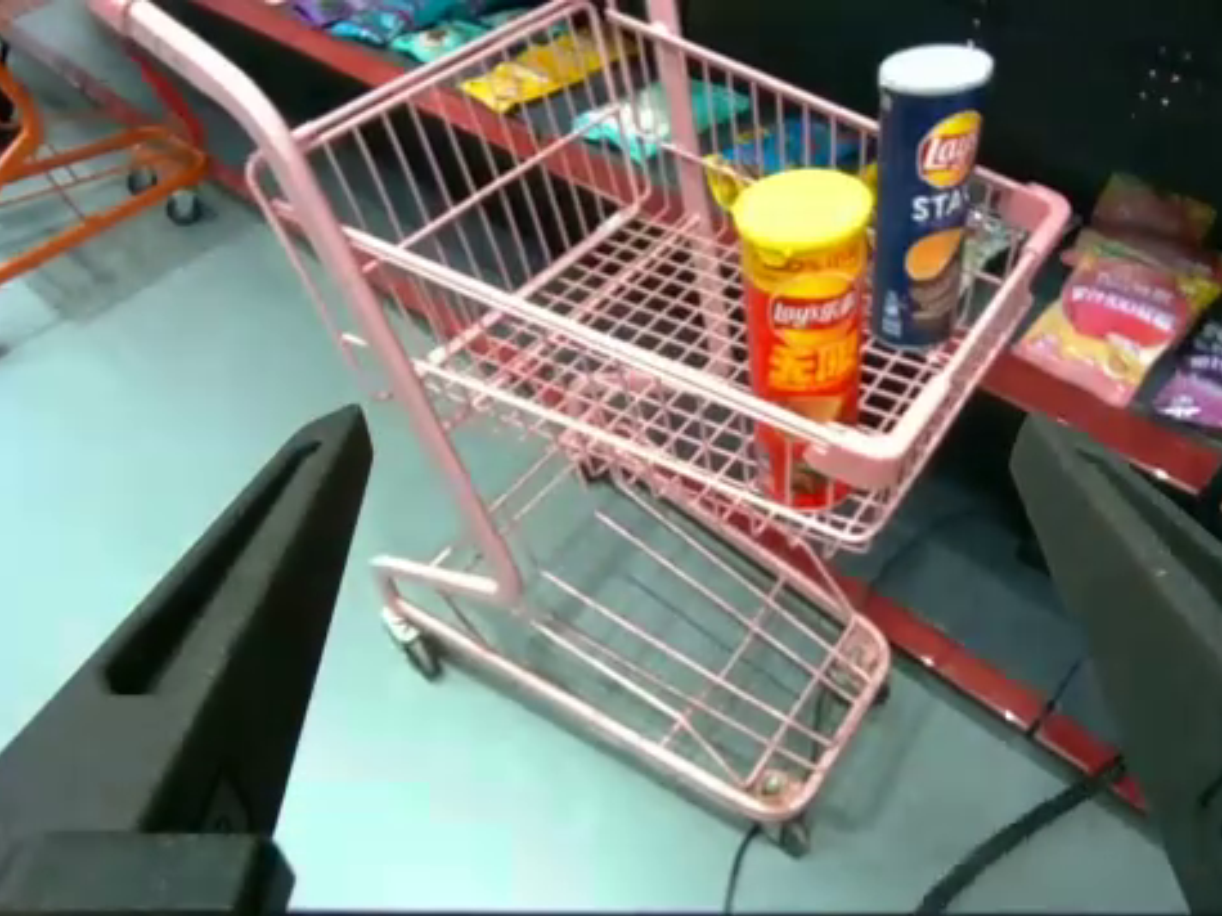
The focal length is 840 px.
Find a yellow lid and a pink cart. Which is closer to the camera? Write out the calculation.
Yellow lid: at (803, 207), depth ≈ 42.3 cm
Pink cart: at (580, 626), depth ≈ 117.6 cm
Depths: 42.3 < 117.6
Answer: yellow lid
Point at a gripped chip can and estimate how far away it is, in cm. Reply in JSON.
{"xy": [935, 75], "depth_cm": 51.4}
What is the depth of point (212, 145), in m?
2.06
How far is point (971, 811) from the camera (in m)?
1.01
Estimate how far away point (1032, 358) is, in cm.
78.2
